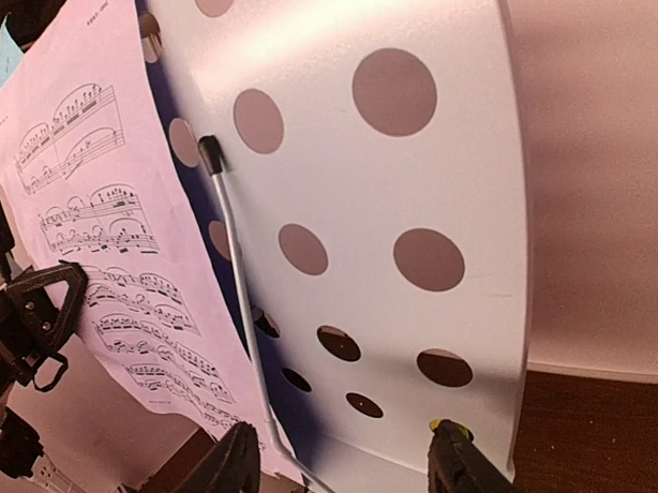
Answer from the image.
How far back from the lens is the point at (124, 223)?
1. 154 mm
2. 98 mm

1

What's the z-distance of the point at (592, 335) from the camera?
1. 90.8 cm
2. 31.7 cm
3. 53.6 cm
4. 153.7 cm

3

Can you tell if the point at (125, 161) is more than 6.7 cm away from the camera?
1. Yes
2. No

1

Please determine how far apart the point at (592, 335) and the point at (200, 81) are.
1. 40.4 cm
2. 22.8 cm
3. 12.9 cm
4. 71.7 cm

4

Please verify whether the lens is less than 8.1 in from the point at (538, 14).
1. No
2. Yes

1

